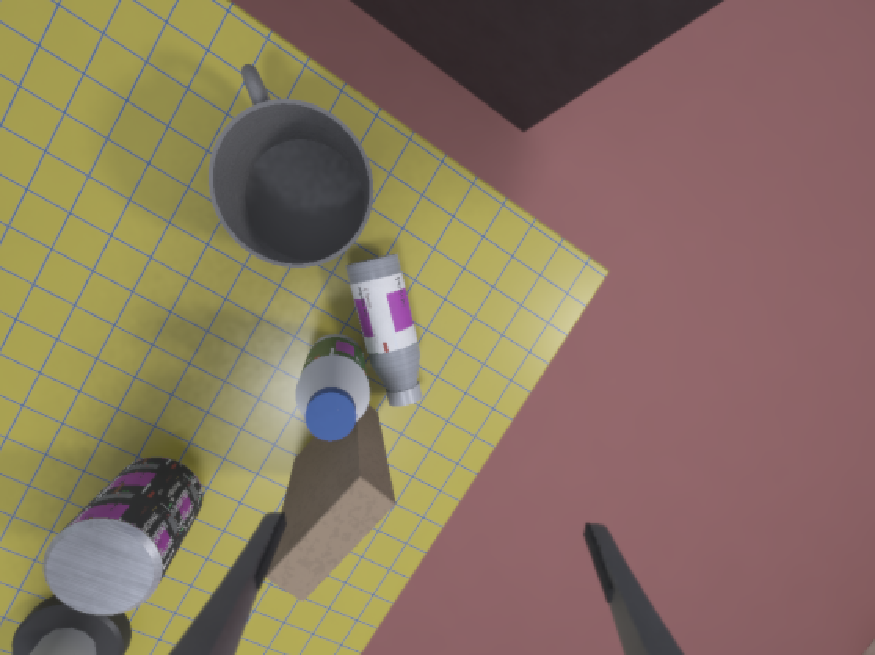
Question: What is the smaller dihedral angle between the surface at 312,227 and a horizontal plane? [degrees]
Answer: 0

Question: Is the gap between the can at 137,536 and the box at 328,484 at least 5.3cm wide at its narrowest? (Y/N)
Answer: Y

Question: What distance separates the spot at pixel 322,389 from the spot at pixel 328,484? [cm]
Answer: 6.4

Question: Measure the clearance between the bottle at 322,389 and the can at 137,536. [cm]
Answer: 13.3

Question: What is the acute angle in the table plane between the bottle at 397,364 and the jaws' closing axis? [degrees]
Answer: 76

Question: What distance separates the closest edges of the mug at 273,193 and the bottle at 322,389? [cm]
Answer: 6.2

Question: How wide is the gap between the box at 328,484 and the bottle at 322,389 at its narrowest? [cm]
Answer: 0.8

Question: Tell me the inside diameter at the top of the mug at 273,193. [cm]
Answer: 9.3

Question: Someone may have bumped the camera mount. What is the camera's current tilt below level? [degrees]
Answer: 77

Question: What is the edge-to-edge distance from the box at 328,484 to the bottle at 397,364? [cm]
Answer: 1.6

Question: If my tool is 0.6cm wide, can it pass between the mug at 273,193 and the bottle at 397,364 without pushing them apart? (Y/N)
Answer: Y

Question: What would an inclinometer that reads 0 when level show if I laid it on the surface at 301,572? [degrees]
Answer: 0

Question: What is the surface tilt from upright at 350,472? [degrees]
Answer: 0

